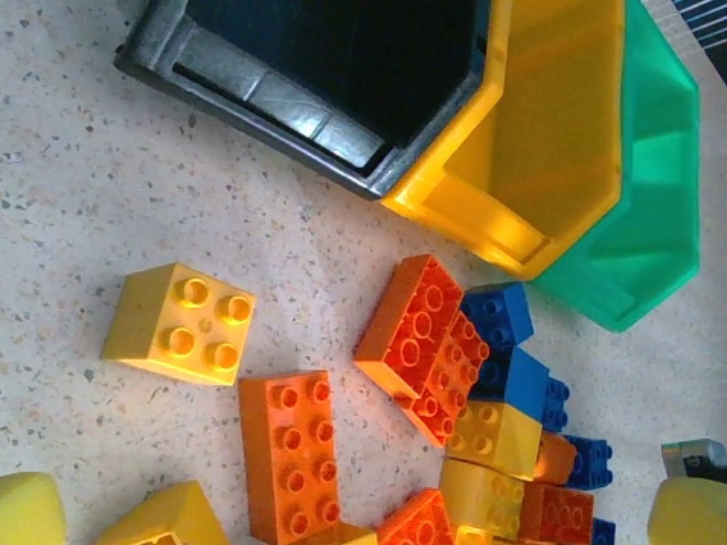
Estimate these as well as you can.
Is the yellow square brick at <179, 323> less than 0.24 metres away from where the picture was taken? True or false?
Answer: true
Depth-wise, how much farther is the surface at <566, 215> than the surface at <278, 293>?
Answer: 0.069 metres
If I'm looking through this camera, how far away is the surface at <189, 486>?
Answer: 0.204 metres
Estimate depth: the surface at <342, 235>.
Answer: 0.284 metres
